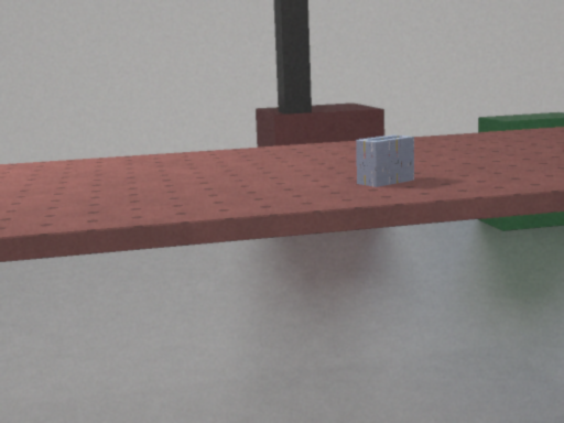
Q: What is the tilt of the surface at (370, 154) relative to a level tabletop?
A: 90 deg
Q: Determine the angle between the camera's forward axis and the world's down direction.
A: 78 deg
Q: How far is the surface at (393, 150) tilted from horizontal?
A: 90 deg
